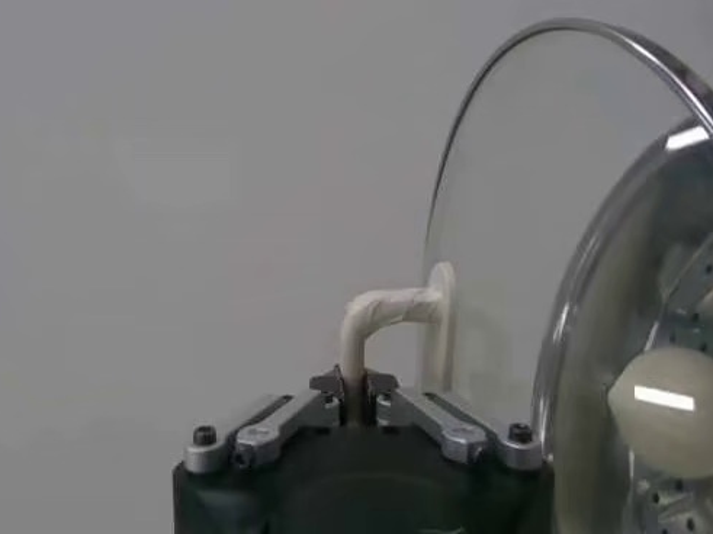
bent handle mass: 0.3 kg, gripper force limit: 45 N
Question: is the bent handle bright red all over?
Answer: no, it's white

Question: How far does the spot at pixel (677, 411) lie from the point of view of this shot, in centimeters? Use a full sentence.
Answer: The spot at pixel (677, 411) has a depth from the camera of 27.3cm.

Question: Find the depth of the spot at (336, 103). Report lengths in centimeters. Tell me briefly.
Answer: Measured from the camera, the spot at (336, 103) is 50.4cm away.

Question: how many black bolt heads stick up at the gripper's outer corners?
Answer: There are two.

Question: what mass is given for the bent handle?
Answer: 0.3 kg

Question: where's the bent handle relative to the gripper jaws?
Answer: between the jaws

